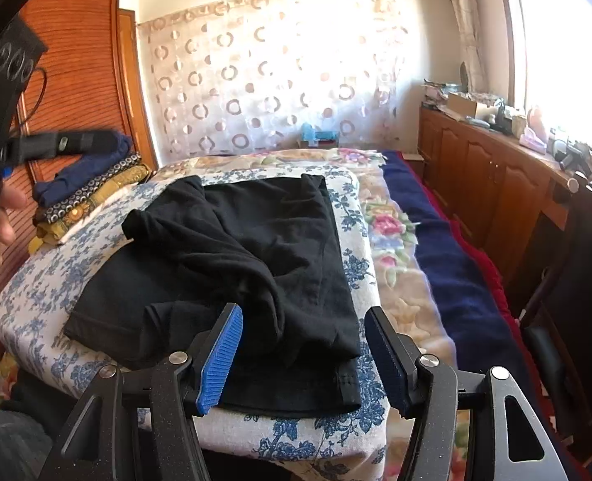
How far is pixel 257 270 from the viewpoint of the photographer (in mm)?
174

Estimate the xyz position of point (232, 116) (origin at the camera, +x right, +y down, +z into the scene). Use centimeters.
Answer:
(-55.0, -106.8, 198.5)

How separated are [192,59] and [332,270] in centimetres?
234.4

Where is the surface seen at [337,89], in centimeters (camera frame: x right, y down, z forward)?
(33.2, -123.0, 179.7)

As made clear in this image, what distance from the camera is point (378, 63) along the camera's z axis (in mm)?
1607

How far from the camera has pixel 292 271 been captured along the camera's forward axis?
199 millimetres

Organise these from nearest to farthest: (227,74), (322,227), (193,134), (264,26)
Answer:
1. (322,227)
2. (264,26)
3. (227,74)
4. (193,134)

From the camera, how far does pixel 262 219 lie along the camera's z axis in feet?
1.044

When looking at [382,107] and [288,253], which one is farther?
[382,107]

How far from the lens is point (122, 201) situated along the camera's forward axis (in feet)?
1.564

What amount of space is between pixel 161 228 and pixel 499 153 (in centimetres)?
139.4

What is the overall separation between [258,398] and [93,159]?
0.584 metres

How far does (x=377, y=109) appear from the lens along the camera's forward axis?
1.842 m

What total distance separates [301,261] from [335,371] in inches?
3.65

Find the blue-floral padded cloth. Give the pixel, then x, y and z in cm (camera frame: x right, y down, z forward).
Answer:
(347, 420), at (3.2, 11.2, 12.8)

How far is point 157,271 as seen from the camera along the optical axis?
23.0cm

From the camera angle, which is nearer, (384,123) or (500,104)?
(500,104)

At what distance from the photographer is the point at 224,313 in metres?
0.102
